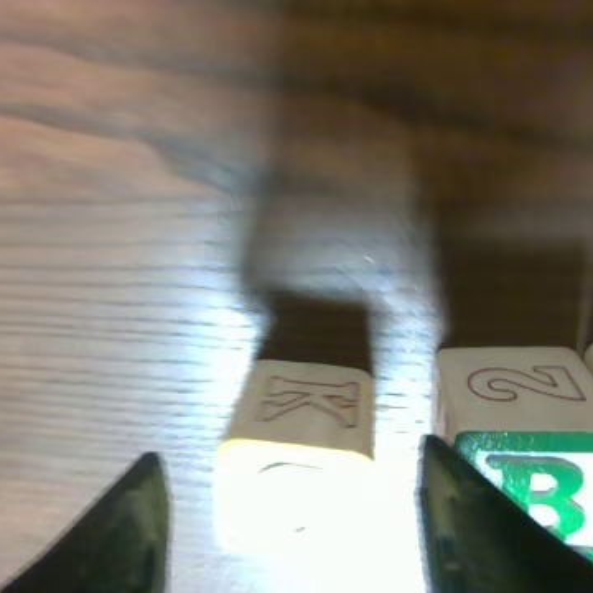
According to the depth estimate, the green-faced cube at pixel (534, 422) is 9.3 centimeters from the camera.
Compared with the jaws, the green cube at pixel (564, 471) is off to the right.
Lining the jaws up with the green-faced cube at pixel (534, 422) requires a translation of 4.5 centimeters right and 1.2 centimeters up.
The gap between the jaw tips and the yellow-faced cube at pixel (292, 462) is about 0.7 centimeters.
